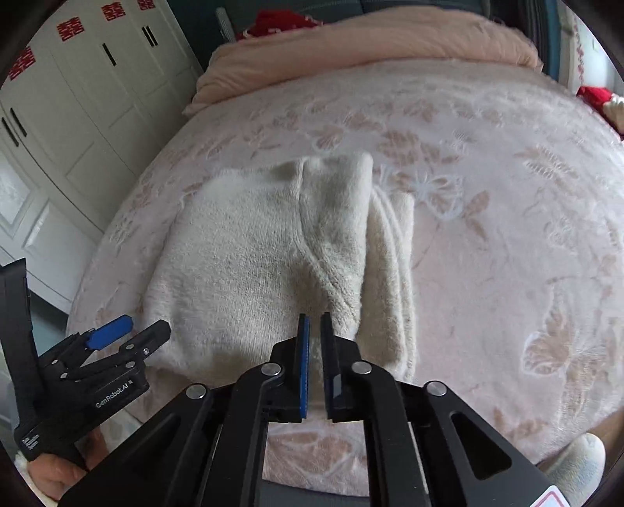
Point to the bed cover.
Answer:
(507, 234)

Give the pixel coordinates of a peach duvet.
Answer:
(351,43)

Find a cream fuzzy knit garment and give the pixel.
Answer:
(254,265)

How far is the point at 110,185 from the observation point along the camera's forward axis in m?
0.894
